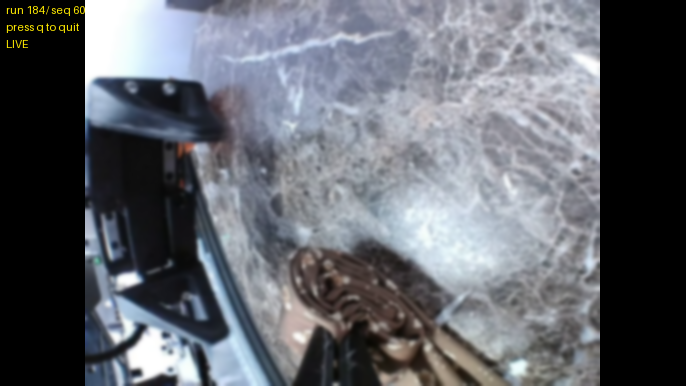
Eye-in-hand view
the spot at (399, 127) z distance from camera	9.5 cm.
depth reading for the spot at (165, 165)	14.9 cm.
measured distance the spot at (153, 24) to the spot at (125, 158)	53.7 cm.
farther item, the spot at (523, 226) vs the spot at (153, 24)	The spot at (153, 24).
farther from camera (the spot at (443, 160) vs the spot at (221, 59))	The spot at (221, 59).
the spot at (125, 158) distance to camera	12.3 cm.
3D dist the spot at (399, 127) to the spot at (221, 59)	27.0 cm.
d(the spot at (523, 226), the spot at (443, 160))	3.2 cm.
